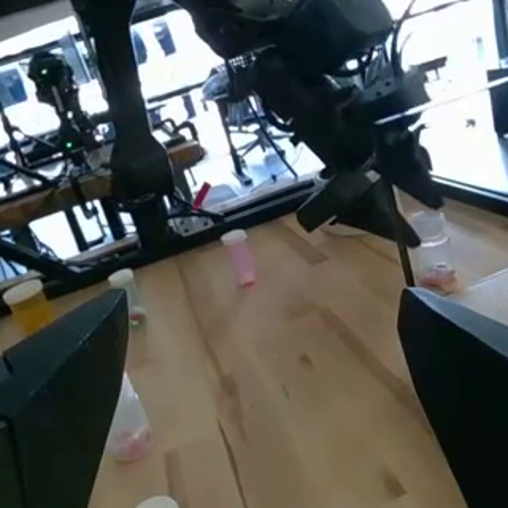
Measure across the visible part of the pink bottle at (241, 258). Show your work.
Real size ≈ 5.9 cm
Opposite edges: (231, 232), (251, 282)
Apparent size = √((251 − 231)² + (282 − 232)²) = 54 px
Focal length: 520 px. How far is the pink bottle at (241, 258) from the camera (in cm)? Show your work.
Depth = focal length × real size ÷ apparent size = 520 × 5.9 ÷ 54 = 56.8 cm
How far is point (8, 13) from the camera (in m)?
2.841
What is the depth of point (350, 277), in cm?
51.2
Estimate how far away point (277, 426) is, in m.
0.349
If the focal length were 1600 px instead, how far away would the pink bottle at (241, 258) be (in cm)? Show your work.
Depth = focal length × real size ÷ apparent size = 1600 × 5.9 ÷ 54 = 174.8 cm
